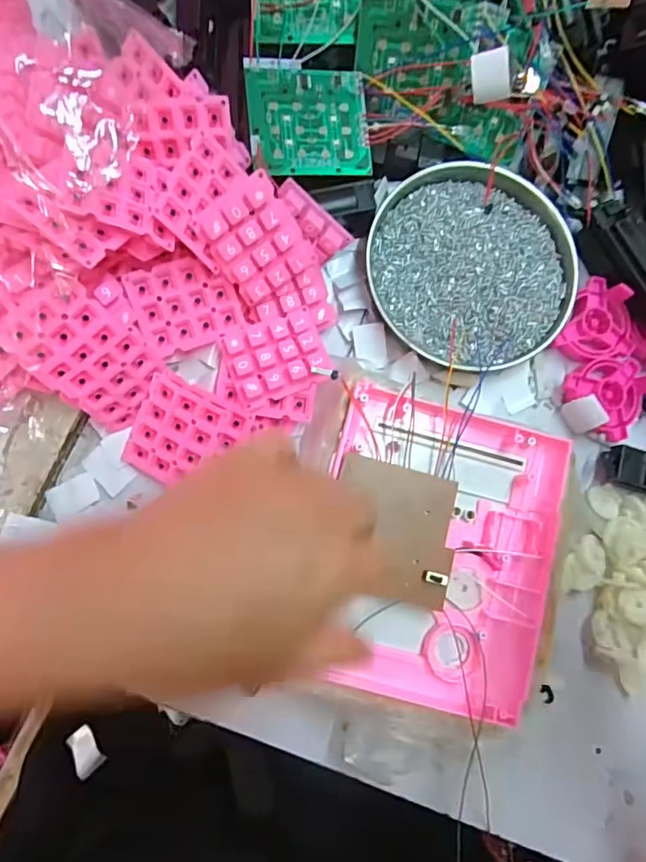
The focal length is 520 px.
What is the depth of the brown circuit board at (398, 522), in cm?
29.0
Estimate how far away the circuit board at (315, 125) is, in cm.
31.3
